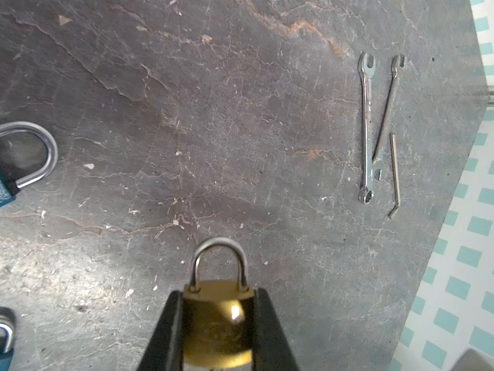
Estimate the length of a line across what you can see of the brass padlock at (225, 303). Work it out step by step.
True size ≈ 2.2 cm
Edges: (184, 303), (252, 303)
Size in the image = 252 - 184 = 68 px
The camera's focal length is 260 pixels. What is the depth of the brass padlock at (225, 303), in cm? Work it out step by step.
Distance from the camera = focal length × true size / size in the image = 260 × 2.2 / 68 = 8.4 cm
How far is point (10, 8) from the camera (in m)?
0.129
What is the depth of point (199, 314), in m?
0.082
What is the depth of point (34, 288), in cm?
15.2
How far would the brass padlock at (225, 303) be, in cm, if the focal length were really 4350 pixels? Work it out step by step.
Distance from the camera = focal length × true size / size in the image = 4350 × 2.2 / 68 = 140.7 cm
